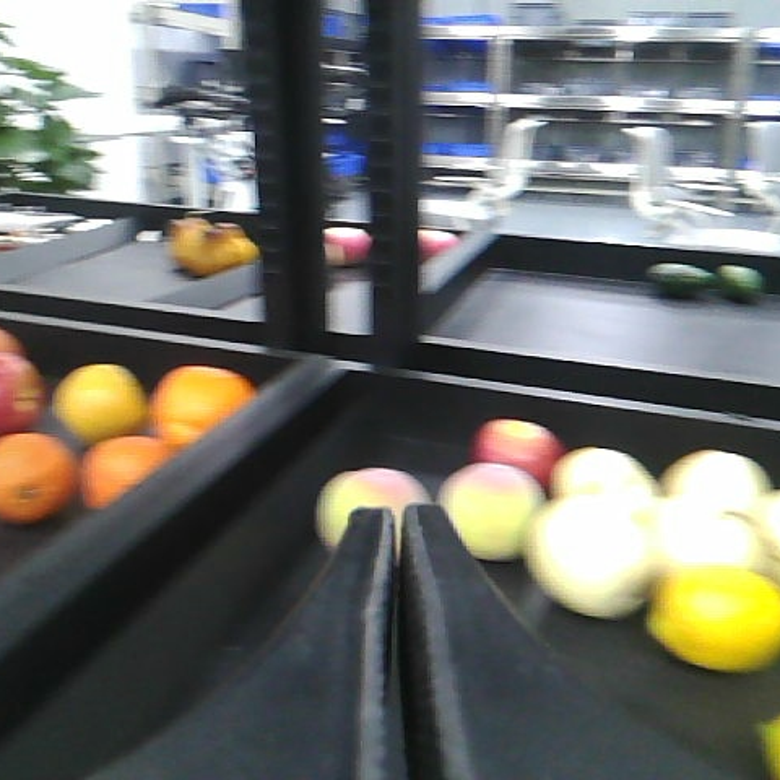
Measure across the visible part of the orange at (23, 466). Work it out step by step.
Actual span: about 7.5 cm
Edge pixels: (23, 433), (23, 524)
Apparent span = 524 - 433 = 91 px
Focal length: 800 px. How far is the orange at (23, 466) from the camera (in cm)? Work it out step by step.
Depth = focal length * actual span / apparent span = 800 * 7.5 / 91 = 65.9 cm
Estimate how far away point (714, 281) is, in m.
1.463
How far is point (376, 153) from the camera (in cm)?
80.0
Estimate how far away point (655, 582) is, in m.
0.585
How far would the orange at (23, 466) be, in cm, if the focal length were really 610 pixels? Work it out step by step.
Depth = focal length * actual span / apparent span = 610 * 7.5 / 91 = 50.3 cm
